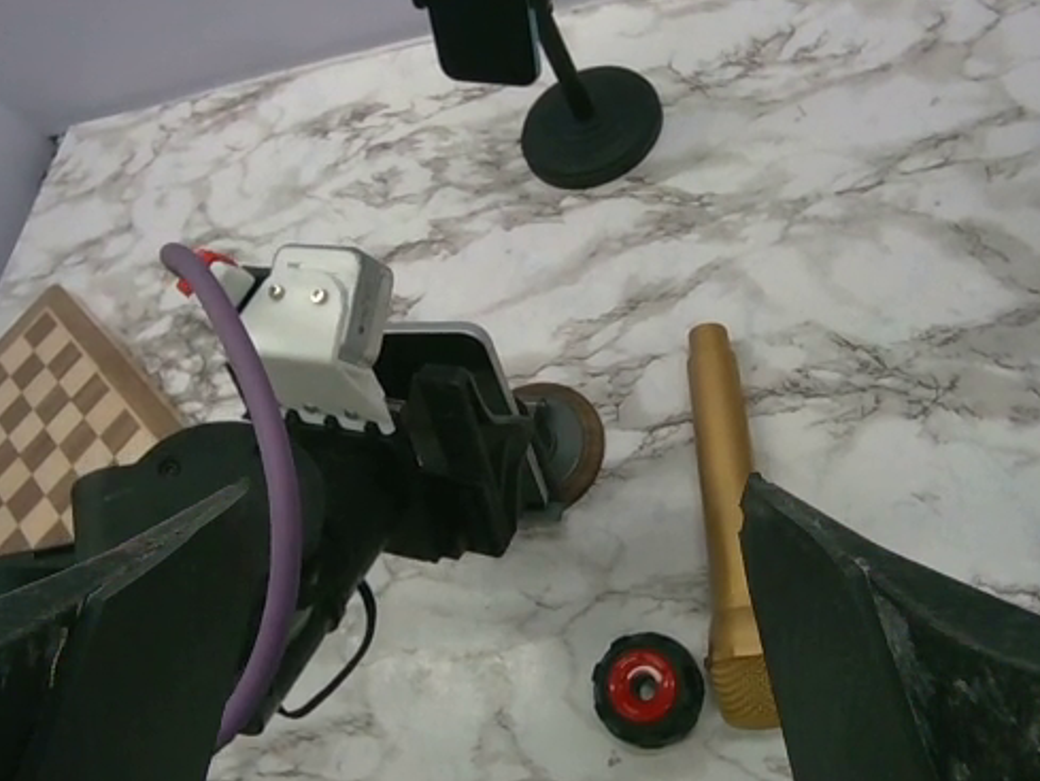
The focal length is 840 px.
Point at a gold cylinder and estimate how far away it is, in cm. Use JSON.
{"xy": [736, 667], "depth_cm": 40.8}
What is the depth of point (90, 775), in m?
0.092
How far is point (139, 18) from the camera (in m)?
0.808
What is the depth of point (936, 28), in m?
0.585
